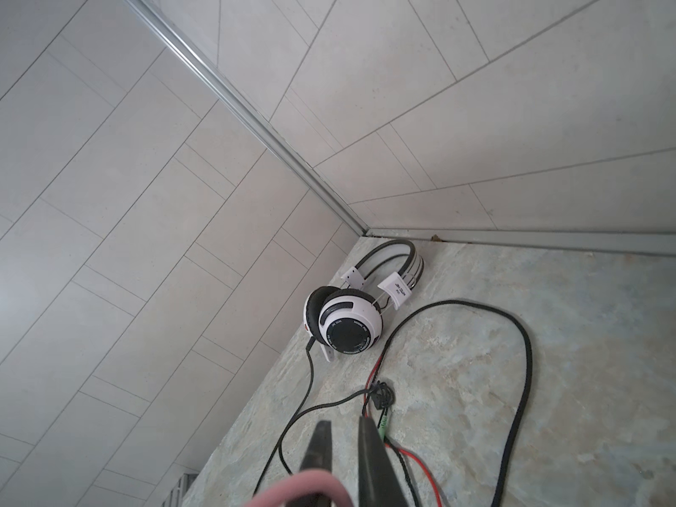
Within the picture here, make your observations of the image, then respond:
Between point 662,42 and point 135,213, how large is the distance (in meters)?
0.76

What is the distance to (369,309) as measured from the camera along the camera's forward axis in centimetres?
41.3

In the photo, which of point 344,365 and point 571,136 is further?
point 344,365

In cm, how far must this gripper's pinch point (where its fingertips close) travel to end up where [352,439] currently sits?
32.6

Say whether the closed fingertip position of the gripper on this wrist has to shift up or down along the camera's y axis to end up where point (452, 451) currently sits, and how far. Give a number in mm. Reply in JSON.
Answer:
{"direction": "down", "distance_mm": 126}

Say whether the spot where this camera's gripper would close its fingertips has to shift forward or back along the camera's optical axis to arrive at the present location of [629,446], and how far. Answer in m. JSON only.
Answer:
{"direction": "forward", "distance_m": 0.093}

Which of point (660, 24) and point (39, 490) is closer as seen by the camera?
point (660, 24)

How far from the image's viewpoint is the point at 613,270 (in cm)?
26.0

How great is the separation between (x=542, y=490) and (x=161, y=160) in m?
0.76

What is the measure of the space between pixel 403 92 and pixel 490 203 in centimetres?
18.3

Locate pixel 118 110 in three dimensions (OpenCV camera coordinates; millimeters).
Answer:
(-433, -262, 595)

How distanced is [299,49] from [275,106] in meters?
0.19

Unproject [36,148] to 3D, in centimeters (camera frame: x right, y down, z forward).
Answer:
(-55.6, -18.2, 55.6)

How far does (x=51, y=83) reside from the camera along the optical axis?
1.831ft

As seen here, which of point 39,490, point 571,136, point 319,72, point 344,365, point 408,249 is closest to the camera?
point 571,136

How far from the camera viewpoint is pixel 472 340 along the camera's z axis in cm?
32.2

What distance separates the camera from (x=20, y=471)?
22.16 inches

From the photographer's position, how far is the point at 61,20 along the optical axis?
557mm

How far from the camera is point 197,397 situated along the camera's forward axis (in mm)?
677

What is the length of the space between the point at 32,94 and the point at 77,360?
480 mm

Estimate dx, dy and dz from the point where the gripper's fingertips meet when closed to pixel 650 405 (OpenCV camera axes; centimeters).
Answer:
(22.0, 4.3, 9.9)

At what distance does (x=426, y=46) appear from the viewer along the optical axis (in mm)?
290

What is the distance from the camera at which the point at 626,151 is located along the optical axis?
0.24 meters

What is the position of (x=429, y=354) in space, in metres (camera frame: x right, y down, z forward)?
(0.118, 0.123, 0.355)

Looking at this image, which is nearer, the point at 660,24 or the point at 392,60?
the point at 660,24

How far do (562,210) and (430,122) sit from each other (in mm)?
182

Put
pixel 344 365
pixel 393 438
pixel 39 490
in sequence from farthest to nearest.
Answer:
pixel 39 490 > pixel 344 365 > pixel 393 438
